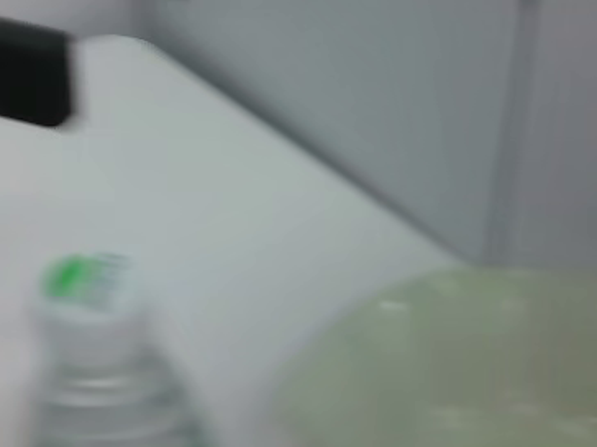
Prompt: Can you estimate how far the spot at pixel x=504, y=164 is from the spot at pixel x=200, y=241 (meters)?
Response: 0.178 m

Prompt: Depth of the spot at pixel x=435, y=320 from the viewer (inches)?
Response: 18.0 in

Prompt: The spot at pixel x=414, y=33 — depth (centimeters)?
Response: 51.5 cm

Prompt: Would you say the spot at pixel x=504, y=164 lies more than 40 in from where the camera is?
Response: Nope

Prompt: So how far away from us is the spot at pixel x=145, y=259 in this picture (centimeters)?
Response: 55.4 cm

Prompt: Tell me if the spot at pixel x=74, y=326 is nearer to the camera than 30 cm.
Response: Yep

